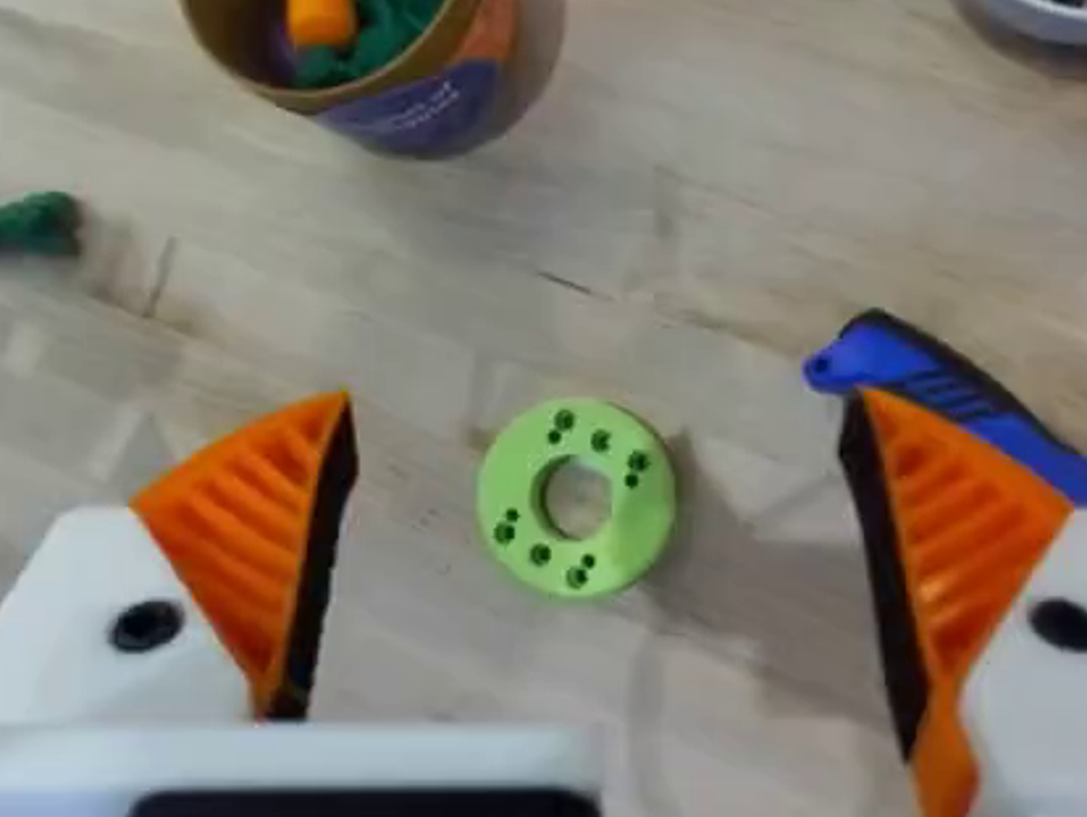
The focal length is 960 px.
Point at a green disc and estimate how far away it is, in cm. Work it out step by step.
Pixel: (584, 432)
Endpoints: (479, 499), (676, 499)
Span in the image = 676 - 479 = 197 px
True span ≈ 8.9 cm
Distance = focal length * true span / span in the image = 960 * 8.9 / 197 = 43.4 cm
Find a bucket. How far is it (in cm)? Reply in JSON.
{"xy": [408, 109], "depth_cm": 42.5}
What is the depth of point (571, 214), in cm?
46.5
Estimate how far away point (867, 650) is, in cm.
40.7
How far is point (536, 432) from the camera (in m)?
0.432
